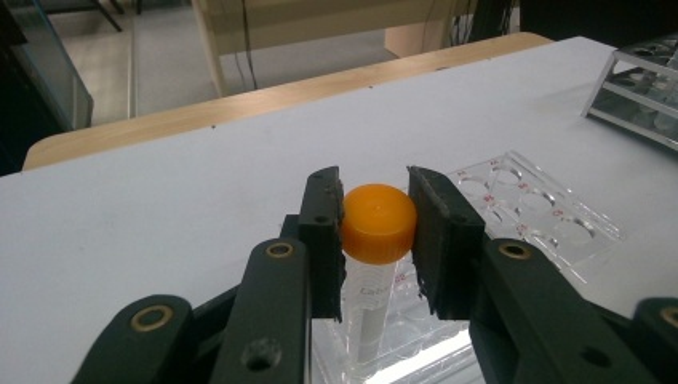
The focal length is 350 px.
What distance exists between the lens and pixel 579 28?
46.19 inches

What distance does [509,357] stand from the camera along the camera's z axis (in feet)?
0.216

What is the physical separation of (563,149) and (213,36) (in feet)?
4.678

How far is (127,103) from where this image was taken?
1.900 metres

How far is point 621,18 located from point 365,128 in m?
1.159

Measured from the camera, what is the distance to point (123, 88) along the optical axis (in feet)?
6.683

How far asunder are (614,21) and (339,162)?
1.227 metres

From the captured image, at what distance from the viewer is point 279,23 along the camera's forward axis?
145.4 cm

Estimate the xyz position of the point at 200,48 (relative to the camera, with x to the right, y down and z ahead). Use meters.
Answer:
(-0.998, -1.036, 2.495)

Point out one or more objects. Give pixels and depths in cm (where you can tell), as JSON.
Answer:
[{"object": "tube", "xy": [378, 223], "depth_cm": 8.3}, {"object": "clear rack", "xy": [552, 212]}]

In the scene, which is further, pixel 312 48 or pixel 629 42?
pixel 312 48

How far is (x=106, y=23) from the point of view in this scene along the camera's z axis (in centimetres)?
302.5

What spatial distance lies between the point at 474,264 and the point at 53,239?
0.316 m

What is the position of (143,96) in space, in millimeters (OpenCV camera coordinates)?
(-1109, -541, 1956)

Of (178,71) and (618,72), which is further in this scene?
(178,71)

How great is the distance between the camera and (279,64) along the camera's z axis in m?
2.199

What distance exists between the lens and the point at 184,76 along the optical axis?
7.059 feet

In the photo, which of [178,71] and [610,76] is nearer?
[610,76]
